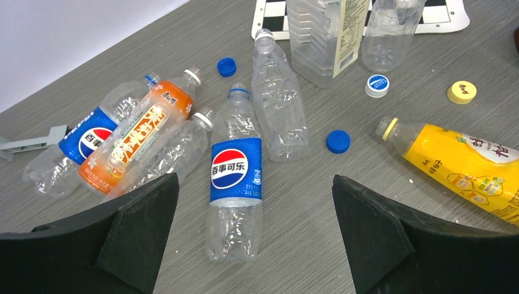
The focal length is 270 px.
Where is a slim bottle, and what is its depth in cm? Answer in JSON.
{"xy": [395, 15], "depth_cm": 29.8}
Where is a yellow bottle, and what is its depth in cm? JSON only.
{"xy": [470, 163], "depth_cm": 26.7}
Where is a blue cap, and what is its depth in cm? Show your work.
Position in the image: (338, 141)
Opposite edges: (327, 141), (350, 141)
Size in pixels = 350 - 327 = 23 px
Real size: about 3.0 cm
Depth = focal length * real size / size in pixels = 270 * 3.0 / 23 = 35.2 cm
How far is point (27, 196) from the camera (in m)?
0.404
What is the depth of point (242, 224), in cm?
28.8
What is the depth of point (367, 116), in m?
0.366
